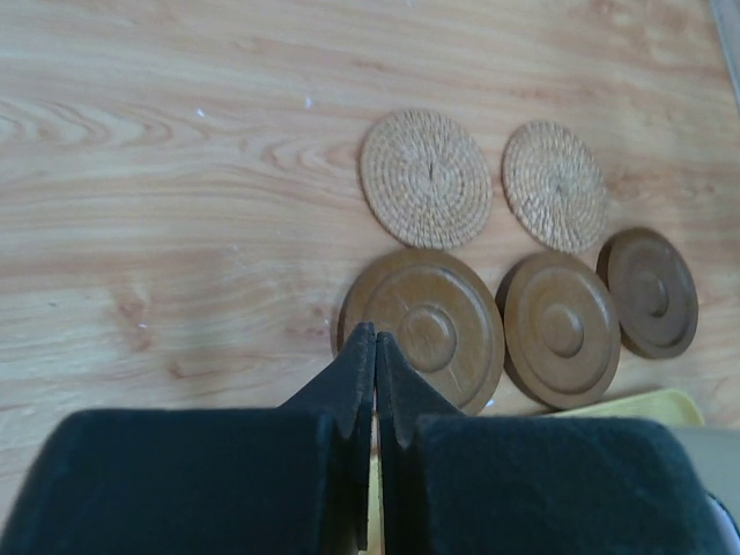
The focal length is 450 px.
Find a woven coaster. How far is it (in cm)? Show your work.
Pixel: (424, 176)
Edge pixels: (402, 110), (448, 248)
Size in the image = √((448 - 402)² + (248 - 110)²) = 145 px
Real size ≈ 9.8 cm
Depth = focal length × real size / size in the image = 450 × 9.8 / 145 = 30.4 cm
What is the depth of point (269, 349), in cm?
23.7
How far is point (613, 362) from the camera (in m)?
0.33
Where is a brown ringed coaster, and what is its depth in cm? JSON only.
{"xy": [420, 295], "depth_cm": 27.4}
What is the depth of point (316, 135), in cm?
27.3
